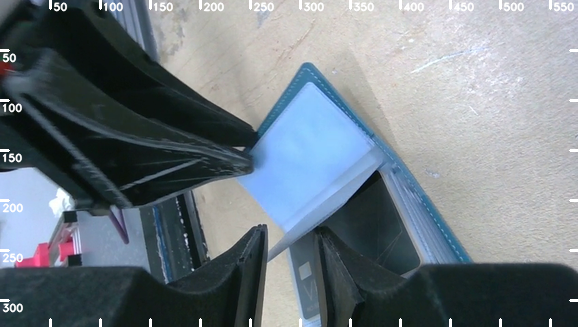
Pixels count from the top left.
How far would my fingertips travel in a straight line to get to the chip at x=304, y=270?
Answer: 0.060m
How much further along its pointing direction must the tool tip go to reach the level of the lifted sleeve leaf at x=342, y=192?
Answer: 0.033m
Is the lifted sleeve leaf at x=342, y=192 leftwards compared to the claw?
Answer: no
